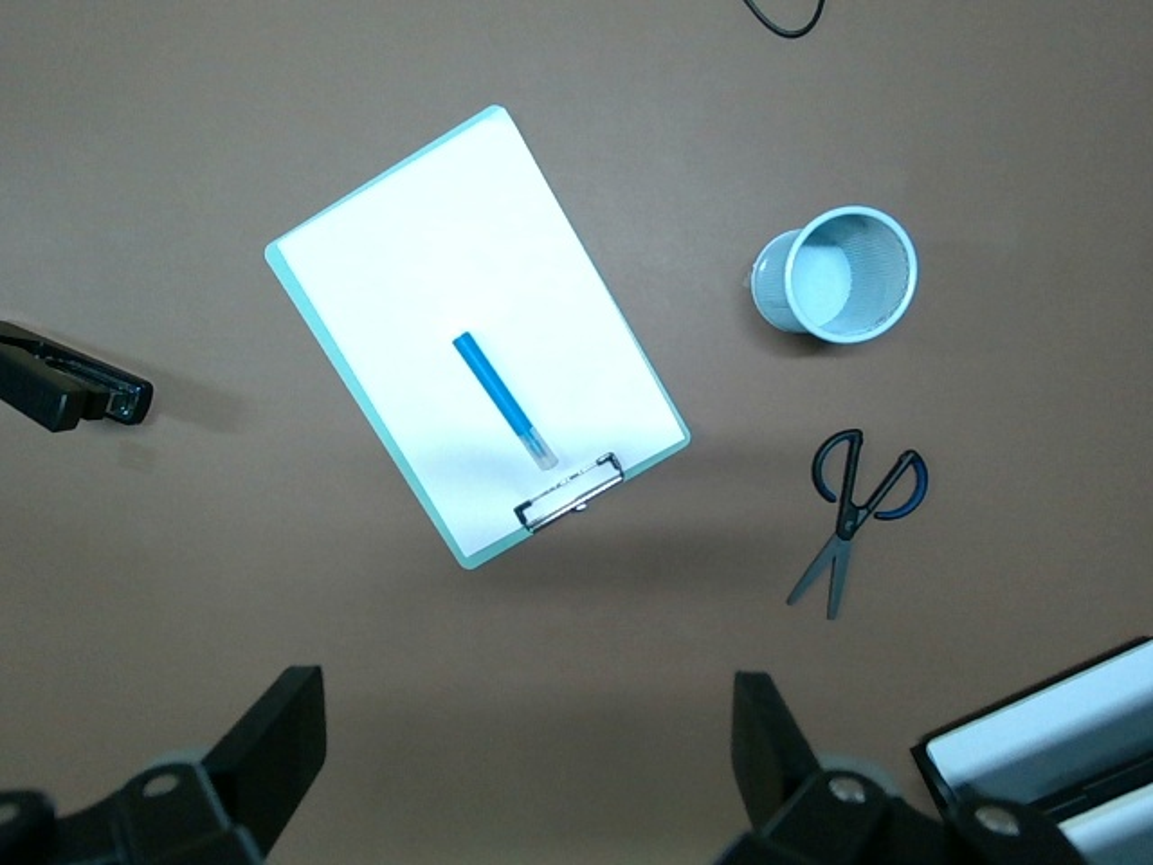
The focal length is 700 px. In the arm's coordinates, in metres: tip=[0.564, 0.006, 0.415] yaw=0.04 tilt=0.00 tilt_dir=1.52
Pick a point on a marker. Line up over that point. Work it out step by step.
Marker: pixel (465, 343)
Where the gripper would land: (562, 450)
Offset right in the image ≈ -0.076 m
Offset up in the image ≈ 0.088 m
Image right, in the arm's axes = (cos(yaw), sin(yaw)) = (cos(0.04), sin(0.04)) = (0.999, 0.040)
Image up, in the arm's axes = (-sin(yaw), cos(yaw)) = (-0.040, 0.999)
Move = offset right × image right + offset up × image up = -0.076 × (0.999, 0.040) + 0.088 × (-0.040, 0.999) = (-0.079, 0.085) m
New position = tip + move = (0.564, 0.006) + (-0.079, 0.085) = (0.485, 0.091) m
Distance to move = √((-0.079)² + 0.085²) = 0.116 m
Lined up before moving (within 0.02 m)? 0.116 ≥ 0.02, so no
